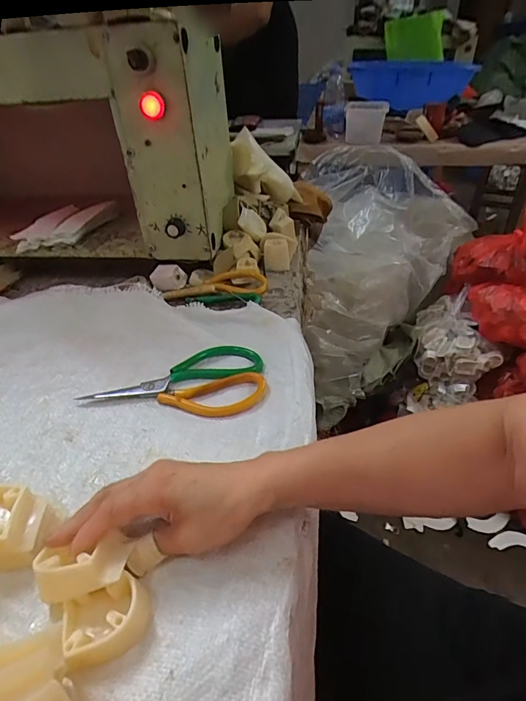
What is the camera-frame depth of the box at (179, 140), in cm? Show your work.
Edges: (160, 19), (186, 260)
True size across the view ≈ 34.4 cm
Apparent size = √((186 − 160)² + (260 − 19)²) = 242 px
Focal length ≈ 430 px
Depth = focal length × true size ÷ apparent size = 430 × 34.4 ÷ 242 = 61.1 cm
